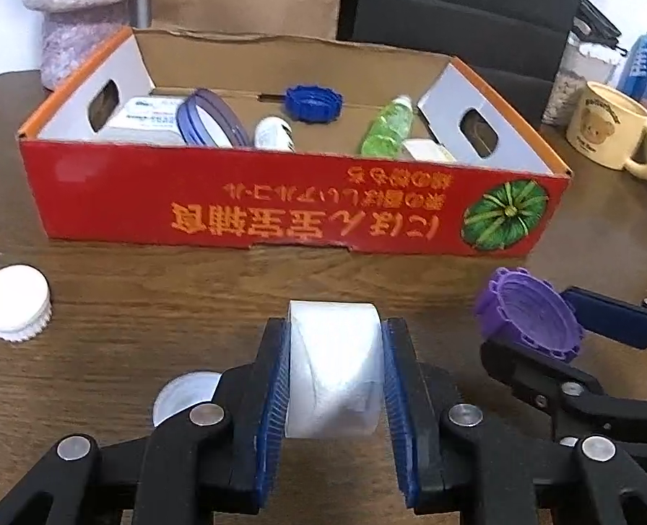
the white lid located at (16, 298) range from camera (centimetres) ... 18
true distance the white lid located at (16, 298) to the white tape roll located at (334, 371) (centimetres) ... 17
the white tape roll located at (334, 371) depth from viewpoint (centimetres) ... 11
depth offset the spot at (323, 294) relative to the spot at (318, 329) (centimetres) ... 12
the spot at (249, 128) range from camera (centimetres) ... 36
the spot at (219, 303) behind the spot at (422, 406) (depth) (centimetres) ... 15
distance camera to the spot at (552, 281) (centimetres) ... 28
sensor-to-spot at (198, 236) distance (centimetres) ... 25
